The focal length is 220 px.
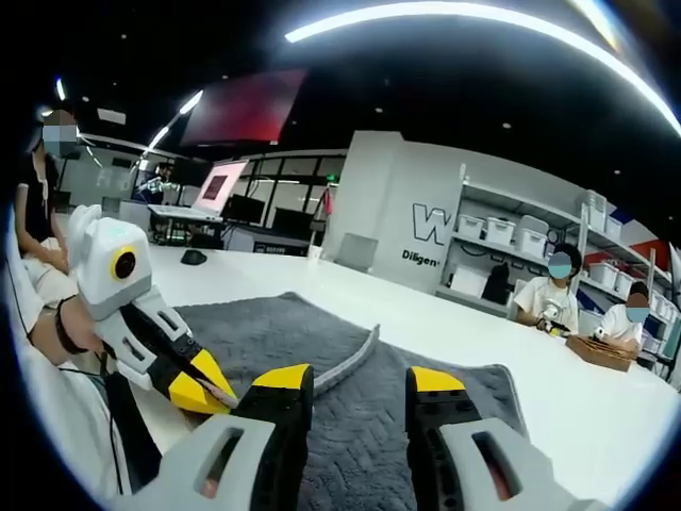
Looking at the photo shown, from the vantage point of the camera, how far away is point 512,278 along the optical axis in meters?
2.250

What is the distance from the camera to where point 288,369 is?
3.85 inches

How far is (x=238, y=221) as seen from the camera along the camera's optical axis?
2908mm

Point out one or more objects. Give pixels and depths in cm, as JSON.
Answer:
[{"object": "towel", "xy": [319, 415], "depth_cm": 17.2}]

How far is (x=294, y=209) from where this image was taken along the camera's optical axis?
4.267 metres

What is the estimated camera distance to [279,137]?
641 millimetres

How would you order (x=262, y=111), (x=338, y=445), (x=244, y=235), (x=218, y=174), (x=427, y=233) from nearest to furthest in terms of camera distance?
(x=338, y=445), (x=262, y=111), (x=218, y=174), (x=244, y=235), (x=427, y=233)

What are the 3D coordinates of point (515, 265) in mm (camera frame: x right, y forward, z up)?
(1991, 2233, 0)

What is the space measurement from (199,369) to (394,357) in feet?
0.919

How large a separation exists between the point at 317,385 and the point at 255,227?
330.1 centimetres

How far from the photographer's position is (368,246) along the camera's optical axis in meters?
2.708

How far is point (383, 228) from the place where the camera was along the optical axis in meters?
2.965

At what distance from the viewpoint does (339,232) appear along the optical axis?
298.2cm

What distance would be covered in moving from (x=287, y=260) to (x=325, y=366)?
0.820m

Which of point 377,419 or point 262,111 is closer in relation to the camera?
point 377,419

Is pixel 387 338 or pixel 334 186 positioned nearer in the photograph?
pixel 387 338

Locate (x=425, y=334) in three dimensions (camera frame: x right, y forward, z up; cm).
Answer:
(16.9, 49.0, -16.2)

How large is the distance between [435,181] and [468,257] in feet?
3.542
